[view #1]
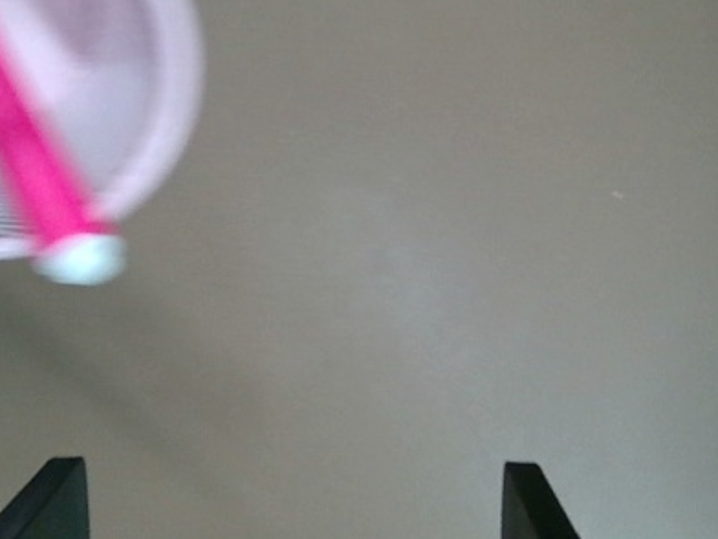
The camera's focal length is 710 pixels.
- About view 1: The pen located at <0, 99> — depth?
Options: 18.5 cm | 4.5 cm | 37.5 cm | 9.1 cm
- 18.5 cm
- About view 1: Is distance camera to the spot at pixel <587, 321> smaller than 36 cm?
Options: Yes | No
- No
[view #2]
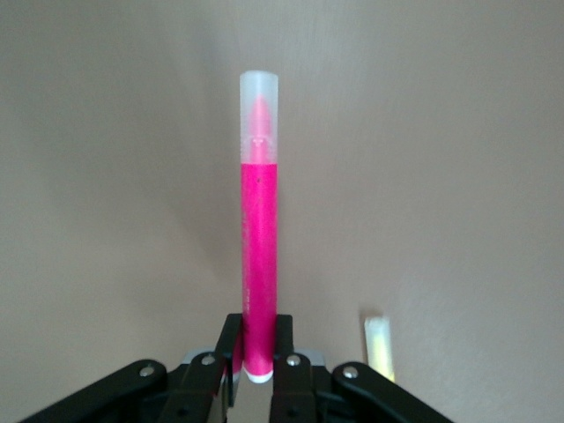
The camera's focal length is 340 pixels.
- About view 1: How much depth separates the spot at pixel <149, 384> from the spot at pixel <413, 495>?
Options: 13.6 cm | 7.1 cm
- 13.6 cm
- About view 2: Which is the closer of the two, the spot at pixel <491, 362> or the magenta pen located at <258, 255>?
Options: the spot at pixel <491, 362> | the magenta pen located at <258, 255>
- the magenta pen located at <258, 255>
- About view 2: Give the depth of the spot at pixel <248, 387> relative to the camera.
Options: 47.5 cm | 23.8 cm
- 23.8 cm
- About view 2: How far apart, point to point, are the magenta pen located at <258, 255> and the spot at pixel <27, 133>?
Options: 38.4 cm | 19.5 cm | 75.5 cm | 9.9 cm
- 19.5 cm
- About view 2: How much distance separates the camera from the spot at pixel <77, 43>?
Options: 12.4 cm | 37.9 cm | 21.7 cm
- 21.7 cm
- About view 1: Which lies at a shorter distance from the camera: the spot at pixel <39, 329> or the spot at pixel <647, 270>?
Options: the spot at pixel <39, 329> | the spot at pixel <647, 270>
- the spot at pixel <39, 329>
